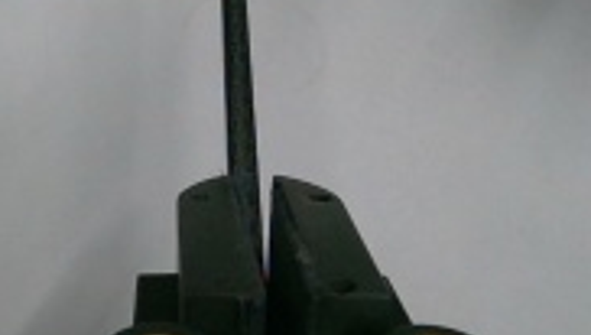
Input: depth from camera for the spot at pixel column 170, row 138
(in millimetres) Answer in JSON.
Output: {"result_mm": 172}
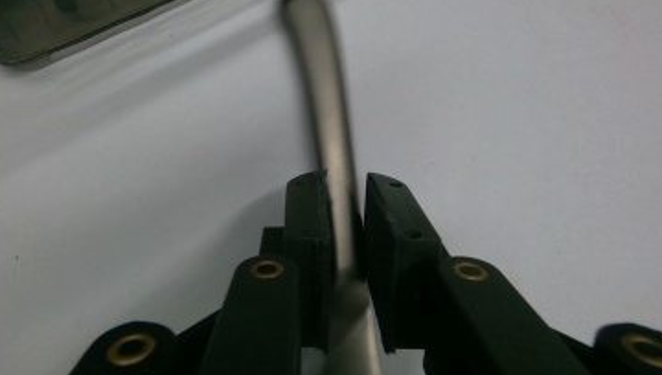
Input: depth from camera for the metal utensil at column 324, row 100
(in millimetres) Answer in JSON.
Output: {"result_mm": 132}
